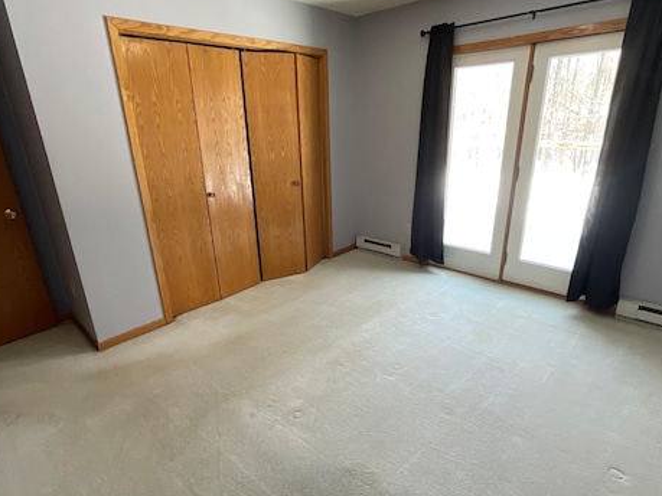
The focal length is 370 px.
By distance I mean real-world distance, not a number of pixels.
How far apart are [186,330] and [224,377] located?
2.28ft

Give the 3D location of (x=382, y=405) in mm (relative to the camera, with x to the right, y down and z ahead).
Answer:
(276, 850, 2002)

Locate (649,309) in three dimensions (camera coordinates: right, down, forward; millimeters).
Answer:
(2250, 436, 2677)

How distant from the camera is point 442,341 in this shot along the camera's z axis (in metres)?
2.57

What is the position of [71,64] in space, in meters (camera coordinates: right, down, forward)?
(-1.51, -1.06, 2.17)

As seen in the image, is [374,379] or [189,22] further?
[189,22]

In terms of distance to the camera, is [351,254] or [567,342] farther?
[351,254]

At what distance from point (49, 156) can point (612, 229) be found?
144 inches

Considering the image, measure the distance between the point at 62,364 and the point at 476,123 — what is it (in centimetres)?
365

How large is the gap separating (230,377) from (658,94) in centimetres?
317

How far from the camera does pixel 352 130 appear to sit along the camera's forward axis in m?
4.03

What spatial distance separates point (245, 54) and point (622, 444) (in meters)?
3.45

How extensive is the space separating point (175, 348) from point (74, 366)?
61 cm

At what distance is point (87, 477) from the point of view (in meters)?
1.61

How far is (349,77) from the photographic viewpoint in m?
3.86

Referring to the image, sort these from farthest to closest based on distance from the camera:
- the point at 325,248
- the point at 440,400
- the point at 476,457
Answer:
the point at 325,248
the point at 440,400
the point at 476,457

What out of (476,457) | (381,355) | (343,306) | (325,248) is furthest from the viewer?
(325,248)

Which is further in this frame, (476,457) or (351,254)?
(351,254)

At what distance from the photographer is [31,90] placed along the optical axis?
81.1 inches

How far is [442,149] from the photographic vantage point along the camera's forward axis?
3.44 meters

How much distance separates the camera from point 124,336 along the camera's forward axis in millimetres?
2641

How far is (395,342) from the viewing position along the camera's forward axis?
256 cm

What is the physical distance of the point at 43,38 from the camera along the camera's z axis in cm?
205
